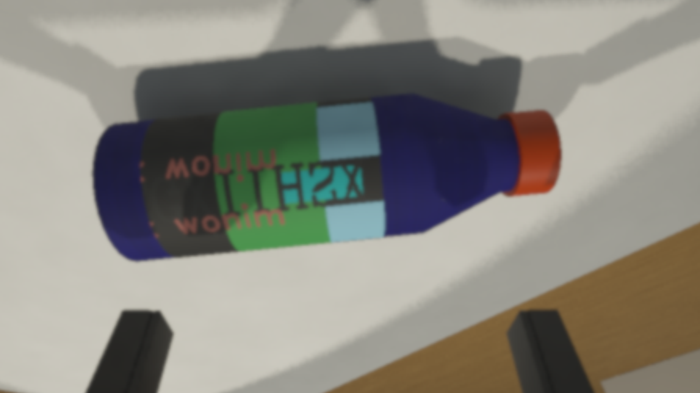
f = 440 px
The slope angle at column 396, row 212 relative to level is 7°.
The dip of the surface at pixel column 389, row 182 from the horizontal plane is 32°.
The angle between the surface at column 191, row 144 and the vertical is 16°.
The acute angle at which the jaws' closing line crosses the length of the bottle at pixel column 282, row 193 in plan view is 5°.
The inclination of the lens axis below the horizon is 44°.
